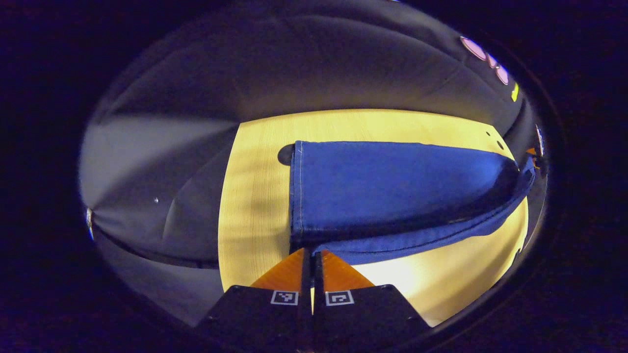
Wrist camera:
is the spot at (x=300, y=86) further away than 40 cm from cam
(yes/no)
no
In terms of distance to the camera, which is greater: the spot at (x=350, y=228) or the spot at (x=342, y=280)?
I think the spot at (x=350, y=228).
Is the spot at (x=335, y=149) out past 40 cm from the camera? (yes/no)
no
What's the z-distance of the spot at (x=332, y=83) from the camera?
It's roughly 22.5 cm from the lens.
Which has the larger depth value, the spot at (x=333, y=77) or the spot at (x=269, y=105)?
The spot at (x=269, y=105) is farther.
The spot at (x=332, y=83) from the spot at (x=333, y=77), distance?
They're about 1.6 cm apart.
